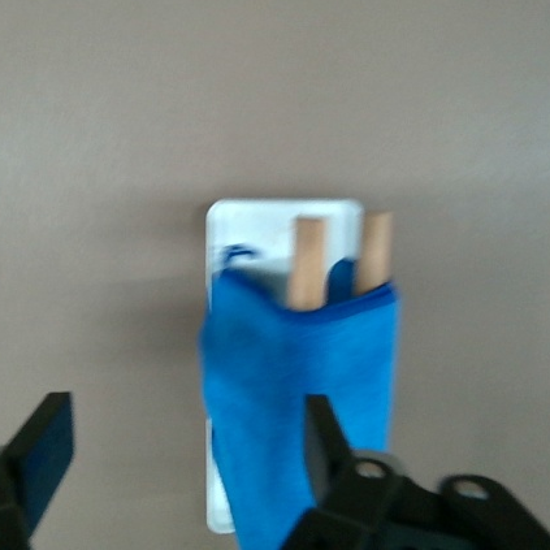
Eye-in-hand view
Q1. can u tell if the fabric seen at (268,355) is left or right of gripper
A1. Right

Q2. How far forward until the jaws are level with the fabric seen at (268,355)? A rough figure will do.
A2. About 9 cm

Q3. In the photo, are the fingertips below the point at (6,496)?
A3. No

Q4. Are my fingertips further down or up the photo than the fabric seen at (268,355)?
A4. Down

